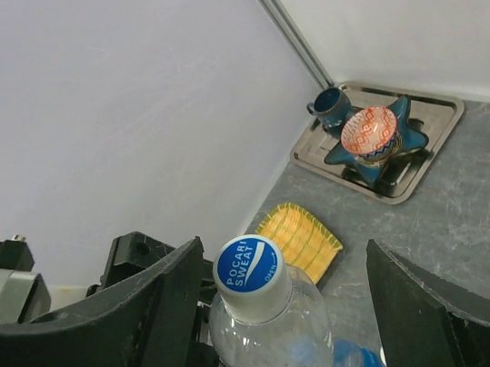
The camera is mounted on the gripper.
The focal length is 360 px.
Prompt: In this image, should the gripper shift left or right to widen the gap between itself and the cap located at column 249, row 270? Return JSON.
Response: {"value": "right"}

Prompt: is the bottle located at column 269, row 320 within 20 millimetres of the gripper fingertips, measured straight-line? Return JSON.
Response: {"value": false}

